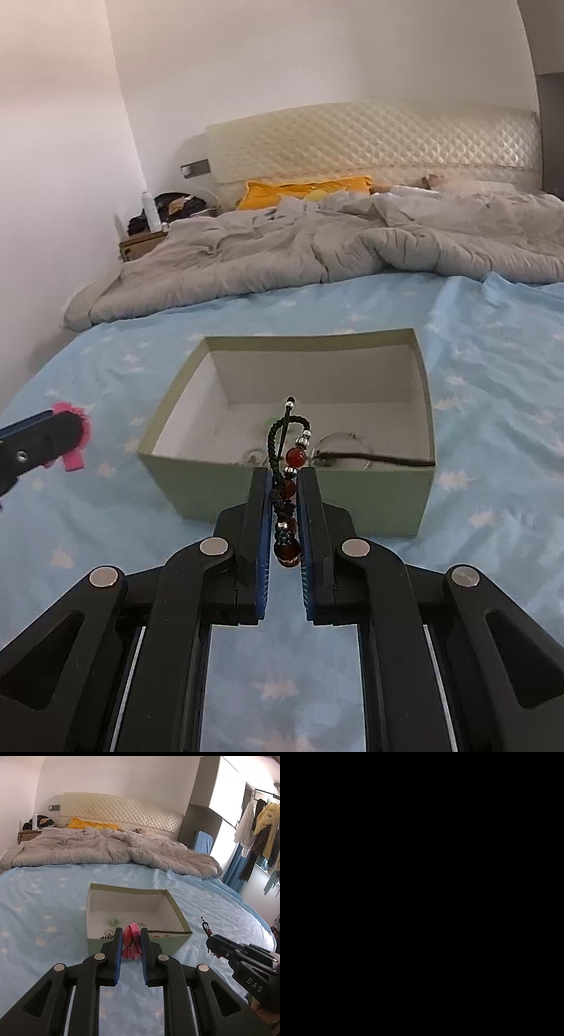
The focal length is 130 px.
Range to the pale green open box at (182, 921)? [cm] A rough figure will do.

Around 33 cm.

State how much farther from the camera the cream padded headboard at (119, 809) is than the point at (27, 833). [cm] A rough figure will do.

Around 48 cm.

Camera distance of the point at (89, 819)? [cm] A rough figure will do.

Around 137 cm.

